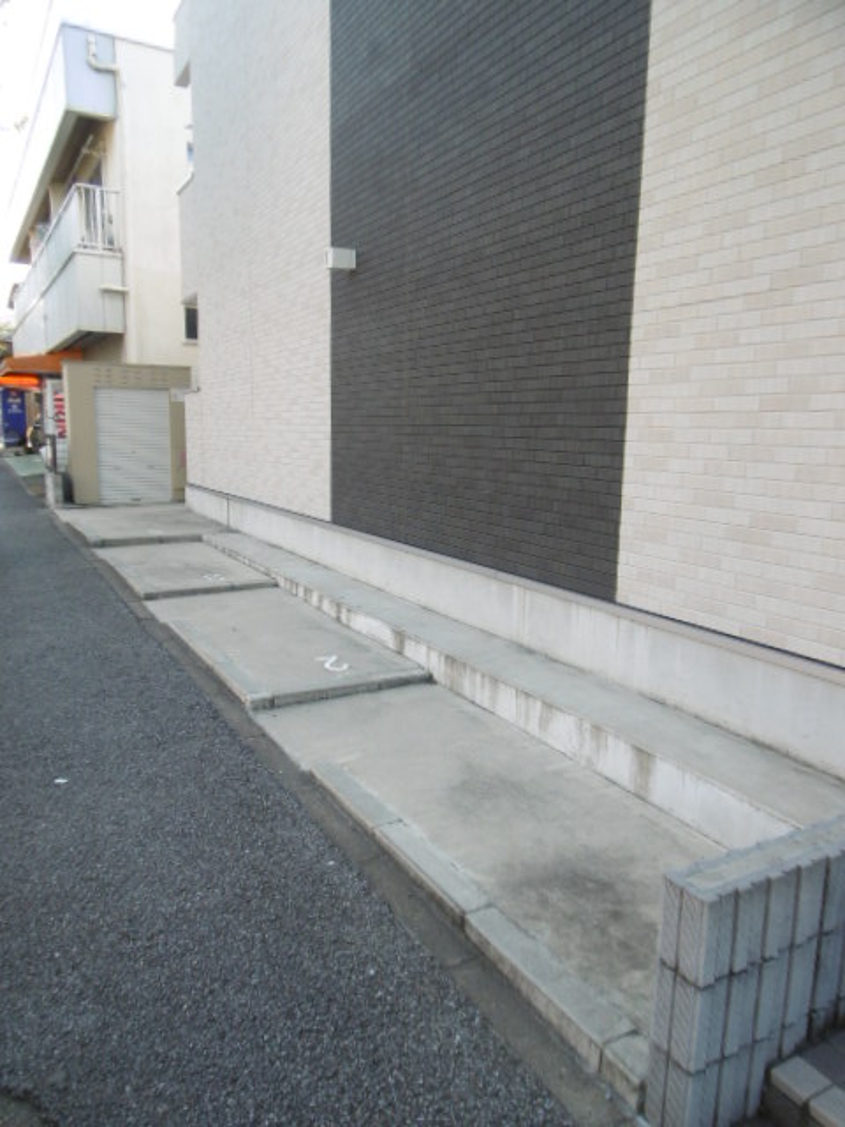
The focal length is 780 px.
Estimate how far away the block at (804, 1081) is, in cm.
175.8
